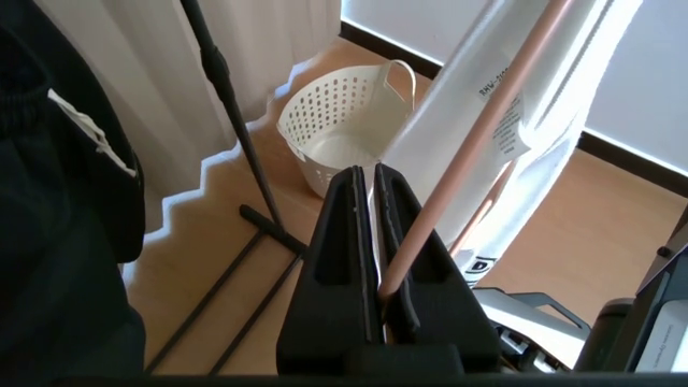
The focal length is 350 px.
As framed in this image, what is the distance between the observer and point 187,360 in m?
1.035

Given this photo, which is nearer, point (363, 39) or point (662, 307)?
point (662, 307)

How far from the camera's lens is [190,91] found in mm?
1057

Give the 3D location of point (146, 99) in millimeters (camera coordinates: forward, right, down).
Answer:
(939, -527, -255)

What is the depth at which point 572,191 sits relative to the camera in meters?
1.258

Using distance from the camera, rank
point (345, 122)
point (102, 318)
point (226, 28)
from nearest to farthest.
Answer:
point (102, 318), point (226, 28), point (345, 122)

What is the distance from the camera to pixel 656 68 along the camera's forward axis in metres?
1.020

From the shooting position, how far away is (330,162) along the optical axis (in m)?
1.322

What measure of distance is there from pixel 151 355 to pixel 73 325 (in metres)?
0.832

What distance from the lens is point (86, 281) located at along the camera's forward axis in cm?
36.6

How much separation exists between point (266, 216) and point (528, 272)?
0.900 metres

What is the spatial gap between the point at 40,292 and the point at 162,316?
0.903 m

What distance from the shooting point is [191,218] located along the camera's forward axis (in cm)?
124.1

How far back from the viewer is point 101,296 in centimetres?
39.8

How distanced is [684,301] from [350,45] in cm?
157.9

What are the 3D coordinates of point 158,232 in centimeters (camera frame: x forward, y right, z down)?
(122.1, -64.3, 13.9)

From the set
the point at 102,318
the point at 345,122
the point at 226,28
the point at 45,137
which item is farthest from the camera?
the point at 345,122

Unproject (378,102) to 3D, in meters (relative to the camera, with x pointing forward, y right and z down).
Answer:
(1.213, 0.130, -0.315)

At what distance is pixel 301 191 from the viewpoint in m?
1.302

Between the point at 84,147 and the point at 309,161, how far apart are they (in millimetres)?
656

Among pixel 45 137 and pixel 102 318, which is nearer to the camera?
pixel 45 137

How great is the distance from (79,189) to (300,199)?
92.6cm
